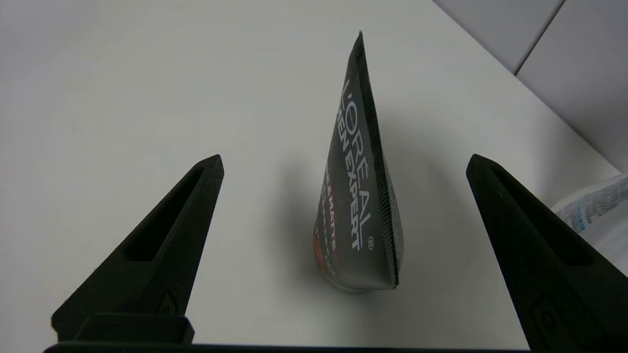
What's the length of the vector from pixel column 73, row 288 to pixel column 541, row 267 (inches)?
~9.7 inches

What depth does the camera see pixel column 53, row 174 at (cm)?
~24.0 centimeters

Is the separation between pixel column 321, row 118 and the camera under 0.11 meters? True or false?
false

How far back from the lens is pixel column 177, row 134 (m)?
~0.252 meters

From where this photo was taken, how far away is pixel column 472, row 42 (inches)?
~11.3 inches

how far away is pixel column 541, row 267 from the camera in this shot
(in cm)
~7.6 centimeters

